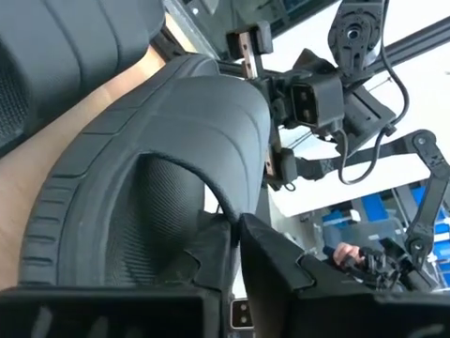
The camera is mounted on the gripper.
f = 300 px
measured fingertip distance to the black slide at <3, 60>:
9.1 cm
